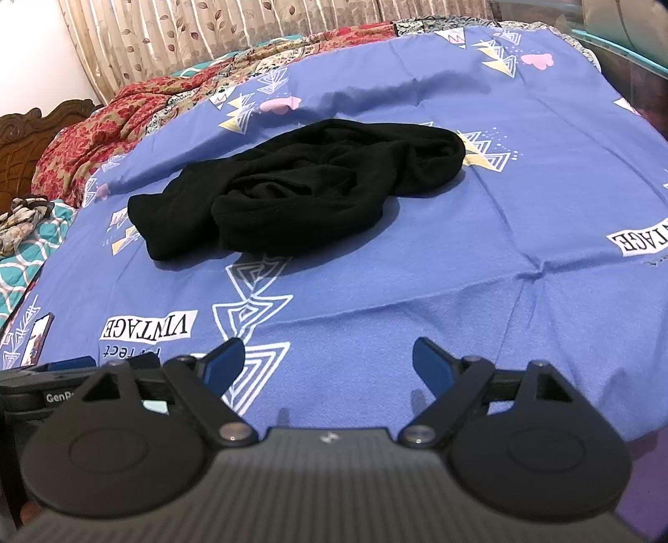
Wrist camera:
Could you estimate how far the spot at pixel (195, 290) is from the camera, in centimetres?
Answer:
~34.9 cm
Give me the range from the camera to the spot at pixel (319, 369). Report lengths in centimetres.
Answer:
~23.4 cm
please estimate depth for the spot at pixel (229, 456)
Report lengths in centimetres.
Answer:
~5.1 cm
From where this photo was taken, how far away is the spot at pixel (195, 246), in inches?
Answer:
~15.6 in
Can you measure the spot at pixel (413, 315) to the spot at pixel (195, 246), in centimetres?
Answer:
~29.6 cm
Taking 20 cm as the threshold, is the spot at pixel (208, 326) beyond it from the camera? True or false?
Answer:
true
